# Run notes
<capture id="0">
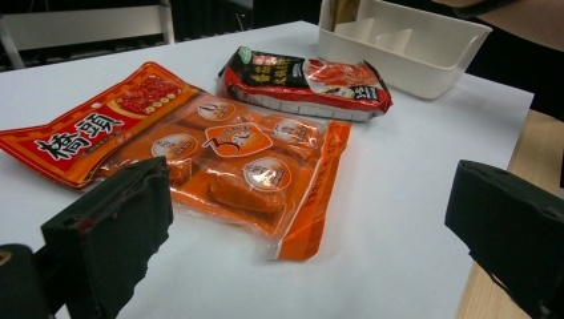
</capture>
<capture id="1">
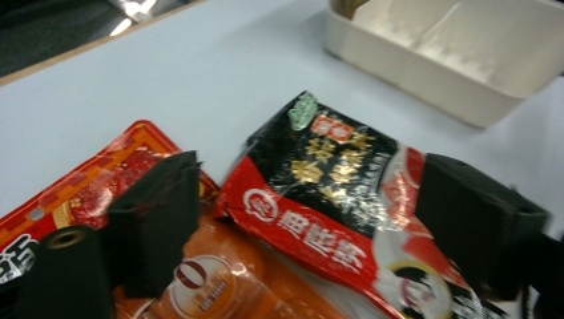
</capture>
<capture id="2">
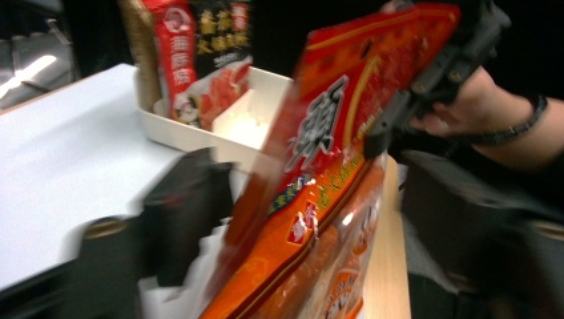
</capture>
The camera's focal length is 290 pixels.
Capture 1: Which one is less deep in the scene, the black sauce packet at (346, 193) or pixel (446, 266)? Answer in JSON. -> {"value": "pixel (446, 266)"}
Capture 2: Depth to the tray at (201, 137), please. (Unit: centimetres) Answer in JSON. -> {"value_cm": 36.0}
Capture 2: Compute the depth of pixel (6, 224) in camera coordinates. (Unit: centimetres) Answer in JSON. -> {"value_cm": 26.8}
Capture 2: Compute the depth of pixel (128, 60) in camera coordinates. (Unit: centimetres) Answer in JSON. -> {"value_cm": 143.2}
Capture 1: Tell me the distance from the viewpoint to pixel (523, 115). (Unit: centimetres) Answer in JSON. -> {"value_cm": 33.2}
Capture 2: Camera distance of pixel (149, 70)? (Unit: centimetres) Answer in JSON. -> {"value_cm": 34.6}
